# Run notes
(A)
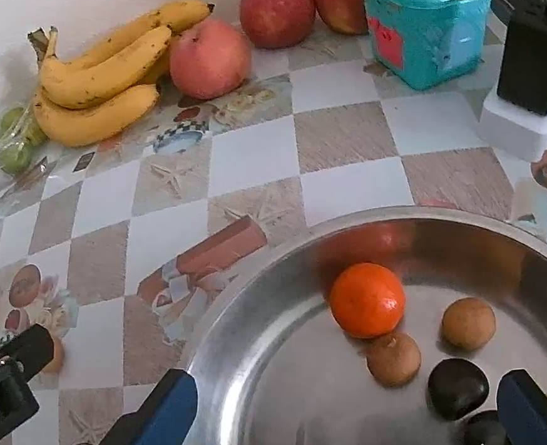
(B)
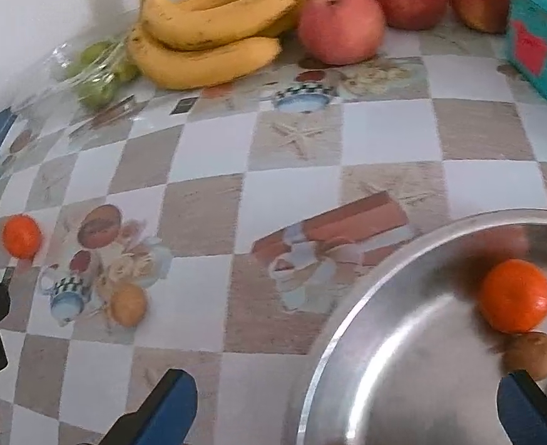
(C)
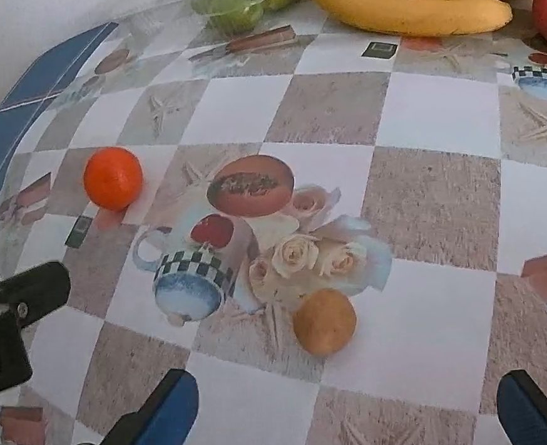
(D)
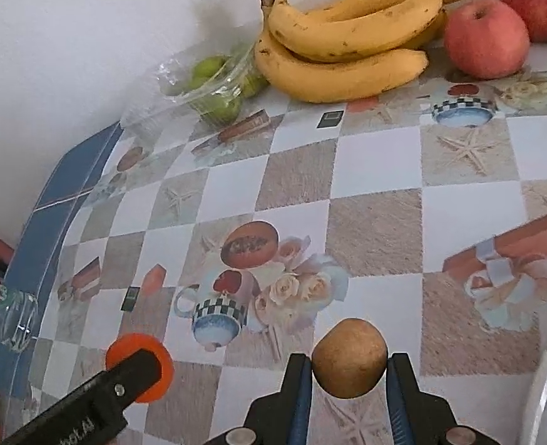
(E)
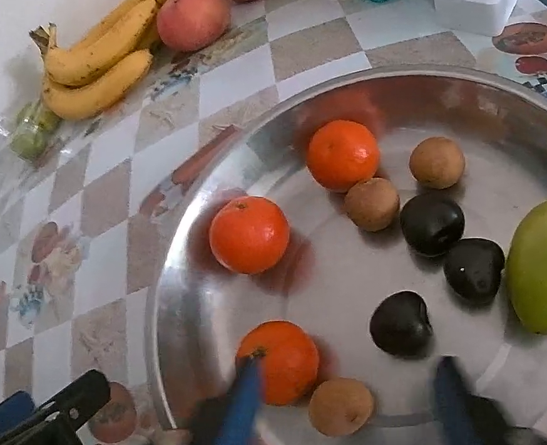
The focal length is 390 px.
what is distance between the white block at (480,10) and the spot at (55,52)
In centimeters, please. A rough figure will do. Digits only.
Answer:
44
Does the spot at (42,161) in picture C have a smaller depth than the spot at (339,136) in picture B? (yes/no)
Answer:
No.
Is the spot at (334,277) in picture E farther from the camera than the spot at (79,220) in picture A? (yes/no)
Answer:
No.
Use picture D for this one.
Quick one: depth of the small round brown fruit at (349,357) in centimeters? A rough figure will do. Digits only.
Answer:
11
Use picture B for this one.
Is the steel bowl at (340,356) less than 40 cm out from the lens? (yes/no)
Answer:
Yes.
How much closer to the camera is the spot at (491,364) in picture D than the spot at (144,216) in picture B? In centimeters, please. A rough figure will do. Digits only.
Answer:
12
